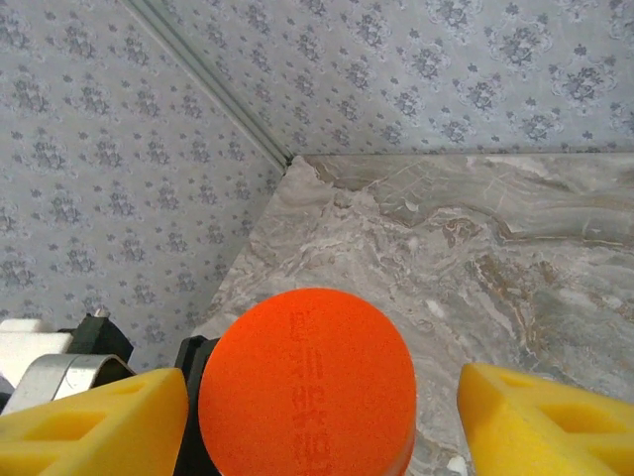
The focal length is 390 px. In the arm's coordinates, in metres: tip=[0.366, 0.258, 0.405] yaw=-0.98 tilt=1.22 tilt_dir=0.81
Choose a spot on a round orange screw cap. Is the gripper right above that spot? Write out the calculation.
Round orange screw cap: at (307, 394)
Spot straight below the gripper: (322, 385)
Error right in the image ~ 0.003 m
Error up in the image ~ -0.006 m
Image right, in the arm's axes = (cos(yaw), sin(yaw)) = (cos(-0.98), sin(-0.98)) = (0.557, -0.830)
Image up, in the arm's axes = (-sin(yaw), cos(yaw)) = (0.830, 0.557)
Move = error right * image right + error up * image up = 0.003 * (0.557, -0.830) + (-0.006) * (0.830, 0.557) = (-0.003, -0.006) m
New position = tip + move = (0.366, 0.258) + (-0.003, -0.006) = (0.363, 0.252) m
Distance to move = sqrt((-0.003)**2 + (-0.006)**2) = 0.007 m
Lined up (within 0.02 m)? 0.007 < 0.02, so yes
